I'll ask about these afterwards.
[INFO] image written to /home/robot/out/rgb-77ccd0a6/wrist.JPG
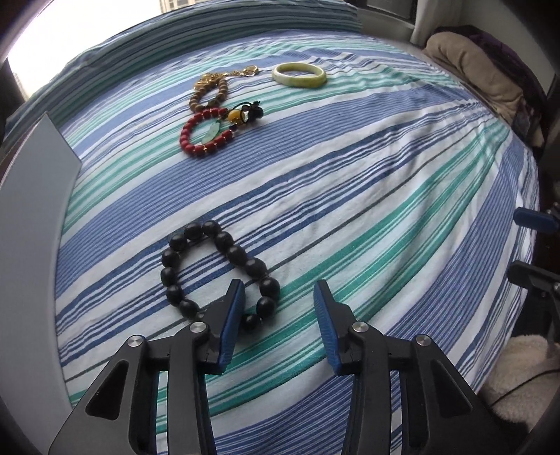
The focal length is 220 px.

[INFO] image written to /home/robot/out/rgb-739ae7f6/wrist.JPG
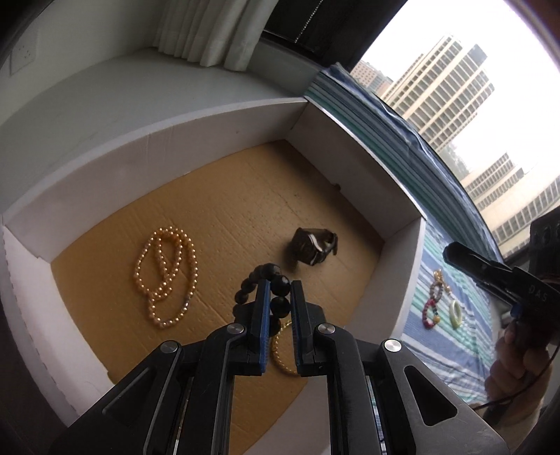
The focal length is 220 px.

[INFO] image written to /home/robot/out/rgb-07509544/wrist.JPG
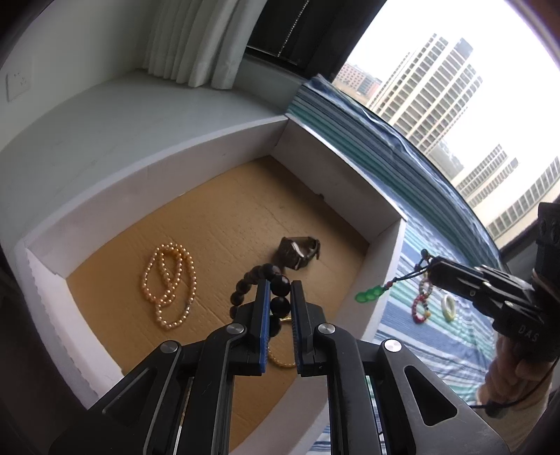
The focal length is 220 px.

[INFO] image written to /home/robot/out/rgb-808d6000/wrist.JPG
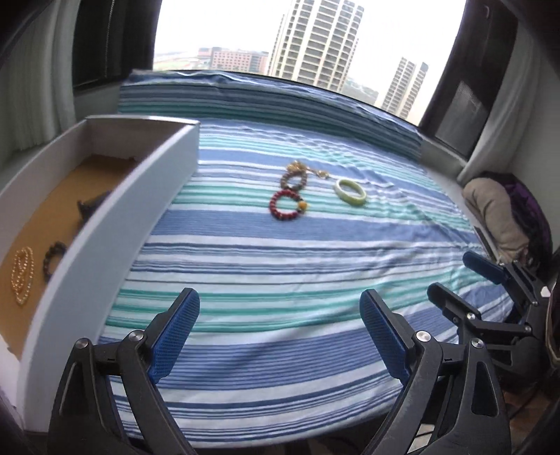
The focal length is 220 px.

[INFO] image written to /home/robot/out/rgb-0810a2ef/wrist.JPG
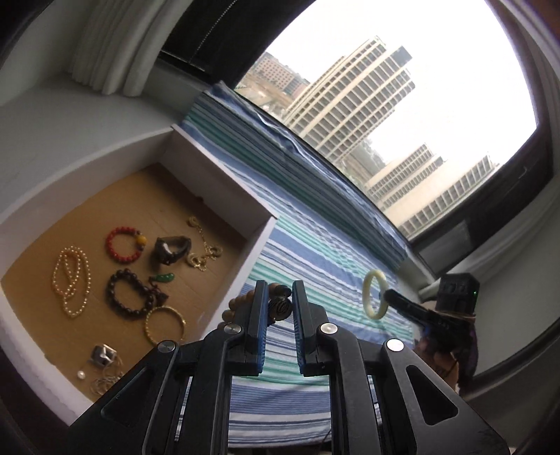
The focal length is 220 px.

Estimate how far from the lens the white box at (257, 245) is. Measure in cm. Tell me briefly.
36 centimeters from the camera.

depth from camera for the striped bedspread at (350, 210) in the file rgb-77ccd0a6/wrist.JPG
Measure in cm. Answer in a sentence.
I'd estimate 15 centimeters.

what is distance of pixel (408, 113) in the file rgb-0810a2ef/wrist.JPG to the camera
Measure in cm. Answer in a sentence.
It's roughly 69 centimeters from the lens.

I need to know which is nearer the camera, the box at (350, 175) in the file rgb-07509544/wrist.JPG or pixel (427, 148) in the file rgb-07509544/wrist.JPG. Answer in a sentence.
The box at (350, 175) in the file rgb-07509544/wrist.JPG sits closer.

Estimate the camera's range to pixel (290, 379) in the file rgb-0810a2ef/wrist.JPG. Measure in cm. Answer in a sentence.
It's 35 centimeters away.

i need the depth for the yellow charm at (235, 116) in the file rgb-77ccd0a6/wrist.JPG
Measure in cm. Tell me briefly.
Around 18 centimeters.

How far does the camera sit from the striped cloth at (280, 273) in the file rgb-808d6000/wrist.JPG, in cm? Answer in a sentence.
The camera is 28 centimeters from the striped cloth at (280, 273) in the file rgb-808d6000/wrist.JPG.

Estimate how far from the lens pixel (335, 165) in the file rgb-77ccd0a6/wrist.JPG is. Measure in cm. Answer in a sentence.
That's 17 centimeters.

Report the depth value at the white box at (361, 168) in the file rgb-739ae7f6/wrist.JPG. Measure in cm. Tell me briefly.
Roughly 34 centimeters from the viewpoint.

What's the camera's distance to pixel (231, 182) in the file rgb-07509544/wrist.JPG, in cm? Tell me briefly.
Maybe 36 centimeters.

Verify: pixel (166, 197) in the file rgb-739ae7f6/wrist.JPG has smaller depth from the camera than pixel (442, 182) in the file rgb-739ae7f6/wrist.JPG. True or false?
True

